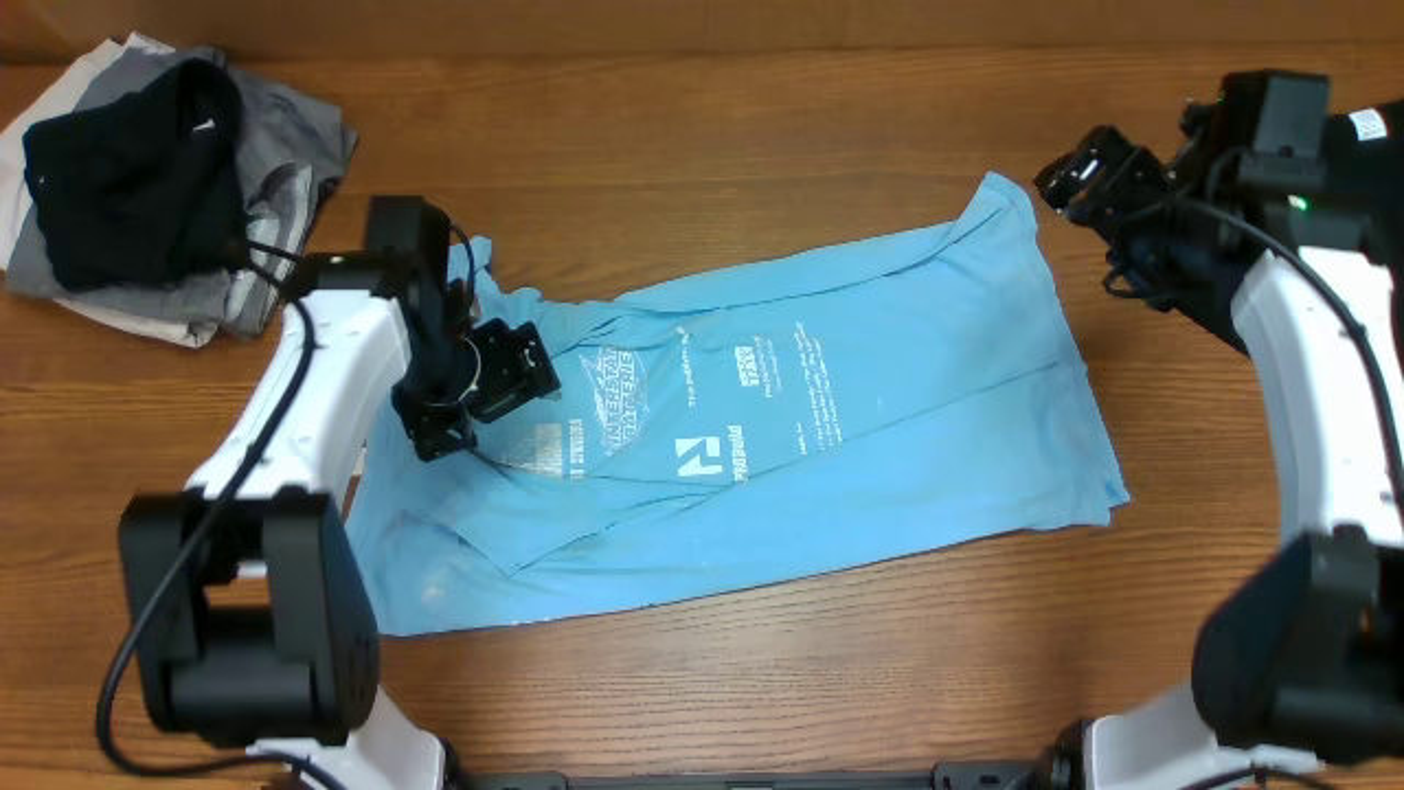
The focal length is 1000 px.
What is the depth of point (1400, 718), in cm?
45.0
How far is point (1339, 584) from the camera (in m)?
0.418
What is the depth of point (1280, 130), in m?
0.592
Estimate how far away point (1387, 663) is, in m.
0.459
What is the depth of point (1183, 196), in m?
0.672
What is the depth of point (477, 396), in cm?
76.8
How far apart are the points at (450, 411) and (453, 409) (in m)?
0.006
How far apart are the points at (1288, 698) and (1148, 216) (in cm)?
35.2
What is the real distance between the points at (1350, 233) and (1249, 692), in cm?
25.7
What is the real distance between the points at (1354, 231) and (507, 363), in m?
0.558
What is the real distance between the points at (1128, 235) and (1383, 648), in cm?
33.5
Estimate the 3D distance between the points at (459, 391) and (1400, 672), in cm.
59.3
